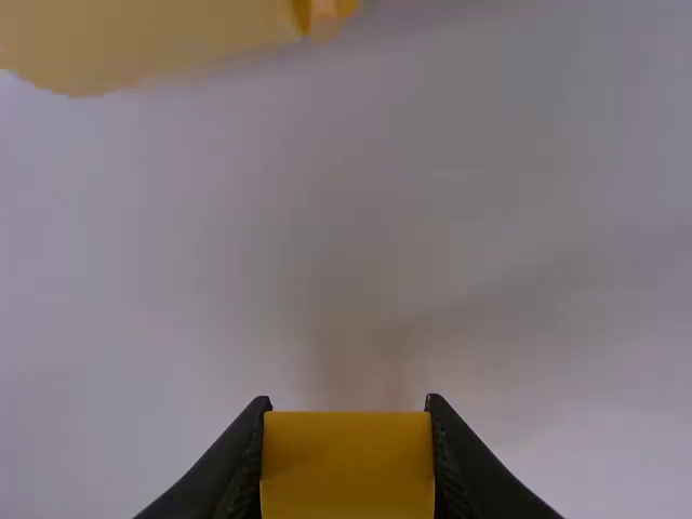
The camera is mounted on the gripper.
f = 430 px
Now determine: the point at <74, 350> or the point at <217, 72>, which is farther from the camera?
The point at <74, 350> is farther.
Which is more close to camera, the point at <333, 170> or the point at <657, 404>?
The point at <333, 170> is closest.
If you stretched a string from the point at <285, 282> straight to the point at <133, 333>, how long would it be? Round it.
About 5 centimetres, straight-line.
